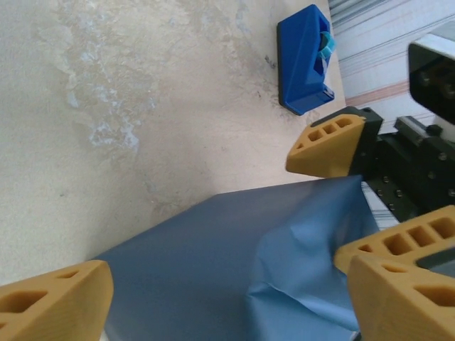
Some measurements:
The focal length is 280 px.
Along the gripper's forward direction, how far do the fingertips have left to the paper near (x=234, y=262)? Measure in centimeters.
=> 1.9 cm
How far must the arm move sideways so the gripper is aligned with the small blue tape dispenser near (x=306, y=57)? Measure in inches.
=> right: 4.6 in
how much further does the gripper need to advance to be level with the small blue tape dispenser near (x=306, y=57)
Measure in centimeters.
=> 37.6 cm
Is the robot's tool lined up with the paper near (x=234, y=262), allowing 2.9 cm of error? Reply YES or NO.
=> YES
